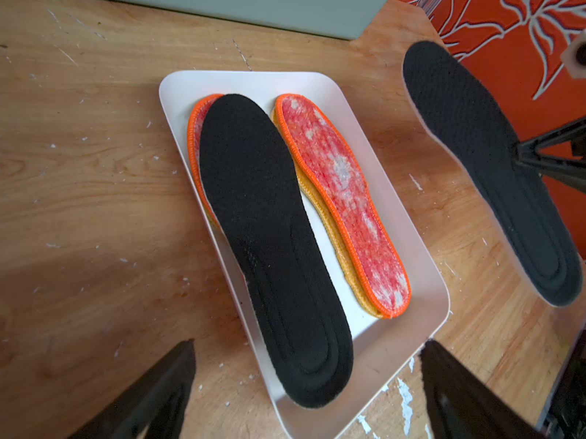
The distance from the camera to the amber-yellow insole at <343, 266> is 23.5 cm.
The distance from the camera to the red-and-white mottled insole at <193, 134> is 19.8 cm.
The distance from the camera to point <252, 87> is 23.8 cm.
